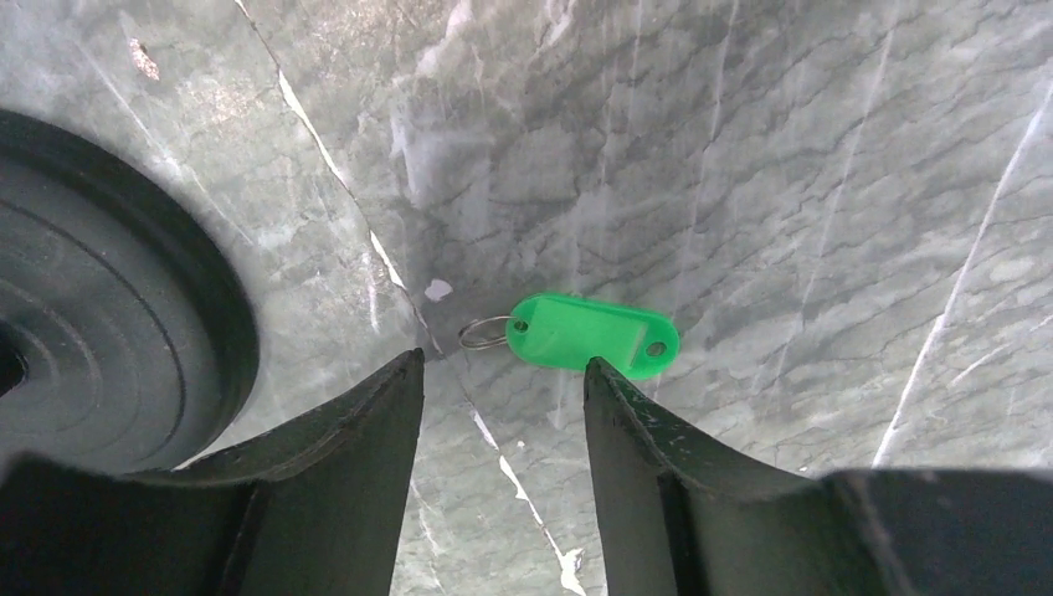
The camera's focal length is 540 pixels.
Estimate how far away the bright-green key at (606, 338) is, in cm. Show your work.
True size ≈ 4.9 cm
Edge pixels: (507, 323), (678, 349)
Apparent size = √((678 − 507)² + (349 − 323)²) = 173 px
Depth = focal length × true size ÷ apparent size = 540 × 4.9 ÷ 173 = 15.3 cm
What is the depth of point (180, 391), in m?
0.144
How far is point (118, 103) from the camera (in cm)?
11.9
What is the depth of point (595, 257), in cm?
13.9
